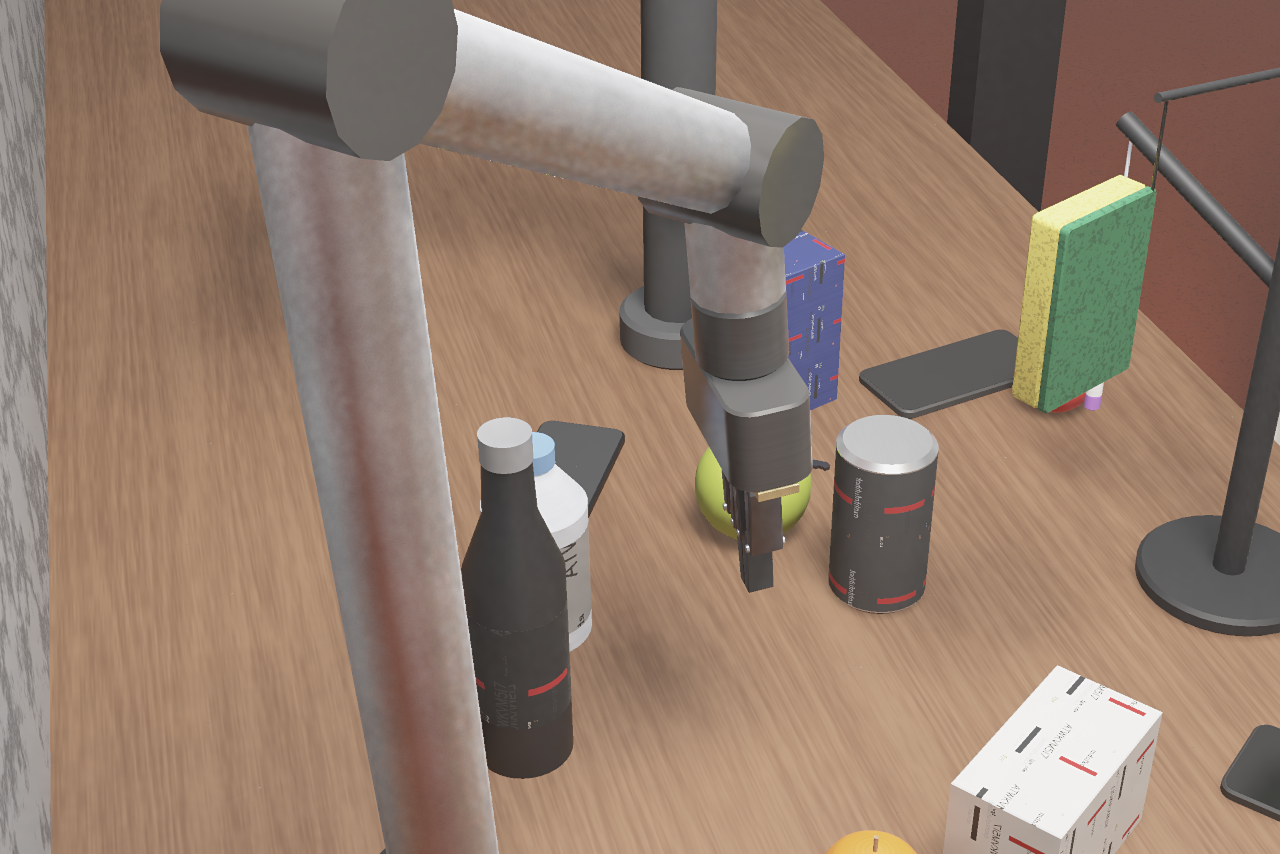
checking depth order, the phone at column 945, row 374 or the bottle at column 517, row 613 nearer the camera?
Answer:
Looks like the bottle.
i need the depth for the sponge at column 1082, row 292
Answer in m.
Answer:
Maybe 0.961 m.
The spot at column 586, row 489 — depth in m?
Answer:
Looks like 1.320 m.
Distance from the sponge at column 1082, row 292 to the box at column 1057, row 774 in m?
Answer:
My estimate is 0.258 m.
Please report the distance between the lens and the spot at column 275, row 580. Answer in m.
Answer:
About 1.248 m.
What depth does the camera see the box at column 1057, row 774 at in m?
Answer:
The depth is 0.964 m.
